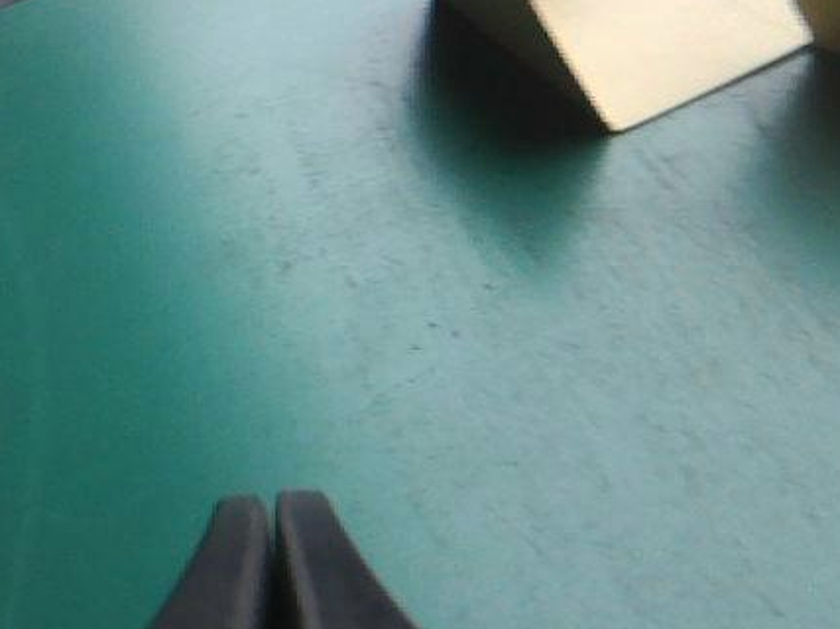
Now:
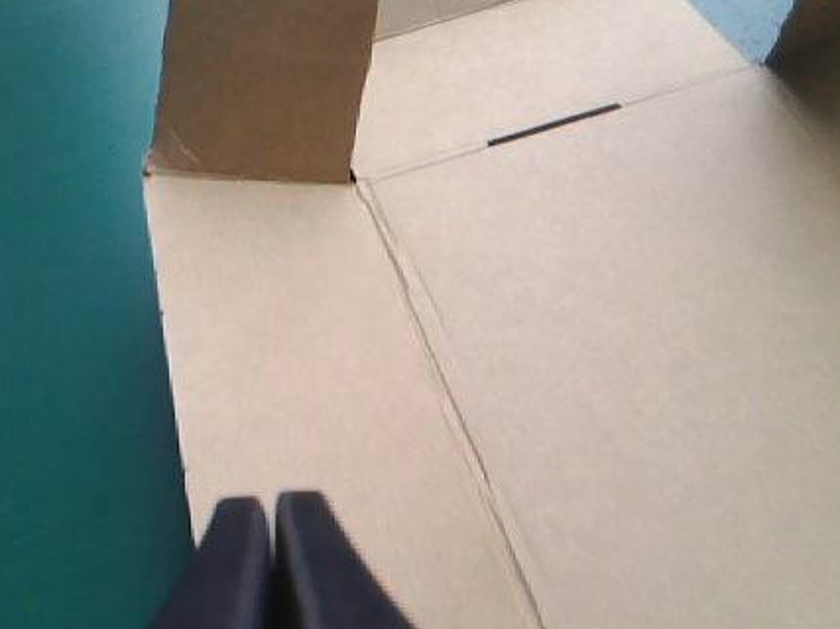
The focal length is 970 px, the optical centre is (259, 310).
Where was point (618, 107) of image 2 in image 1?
moved
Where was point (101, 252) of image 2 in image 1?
[130, 258]
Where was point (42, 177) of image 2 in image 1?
[65, 189]
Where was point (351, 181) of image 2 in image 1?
moved
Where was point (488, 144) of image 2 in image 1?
moved
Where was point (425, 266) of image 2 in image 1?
moved
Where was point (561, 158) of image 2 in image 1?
moved
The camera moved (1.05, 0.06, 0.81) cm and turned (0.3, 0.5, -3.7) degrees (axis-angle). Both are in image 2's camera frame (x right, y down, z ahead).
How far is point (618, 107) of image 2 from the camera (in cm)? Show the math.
Match in image 1: it moved, so can't triangulate
Estimated depth ≈ 38.8 cm
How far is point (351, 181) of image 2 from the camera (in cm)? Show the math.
Match in image 1: it moved, so can't triangulate
Estimated depth ≈ 38.1 cm
